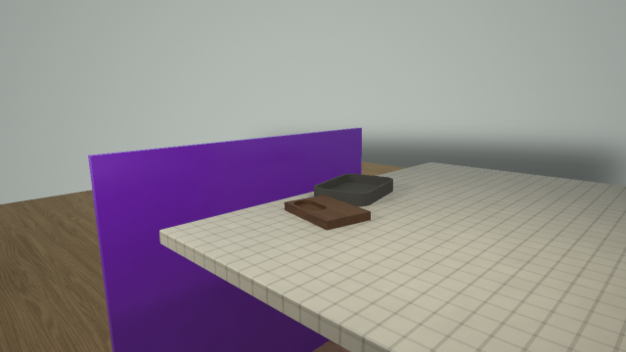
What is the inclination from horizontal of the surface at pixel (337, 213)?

2°

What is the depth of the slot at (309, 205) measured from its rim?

0.01m

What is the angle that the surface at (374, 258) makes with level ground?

0°

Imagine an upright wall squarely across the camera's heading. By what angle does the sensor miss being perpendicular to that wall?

78°

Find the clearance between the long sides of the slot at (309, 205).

0.05m

